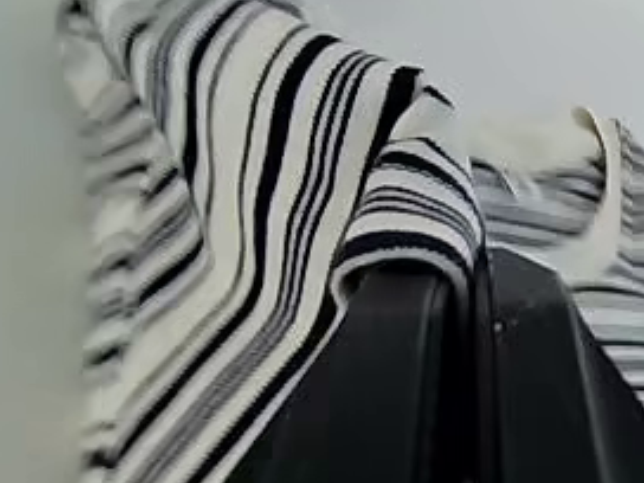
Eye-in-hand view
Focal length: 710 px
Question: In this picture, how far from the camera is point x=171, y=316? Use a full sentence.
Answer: The range from the camera to point x=171, y=316 is 149 millimetres.

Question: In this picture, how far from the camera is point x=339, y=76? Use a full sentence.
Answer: The range from the camera to point x=339, y=76 is 157 millimetres.

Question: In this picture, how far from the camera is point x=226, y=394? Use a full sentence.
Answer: The range from the camera to point x=226, y=394 is 141 millimetres.

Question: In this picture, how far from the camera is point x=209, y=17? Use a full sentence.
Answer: The range from the camera to point x=209, y=17 is 173 millimetres.

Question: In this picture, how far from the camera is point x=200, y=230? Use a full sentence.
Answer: The range from the camera to point x=200, y=230 is 156 millimetres.

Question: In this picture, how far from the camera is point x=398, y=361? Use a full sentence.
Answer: The range from the camera to point x=398, y=361 is 67 millimetres.

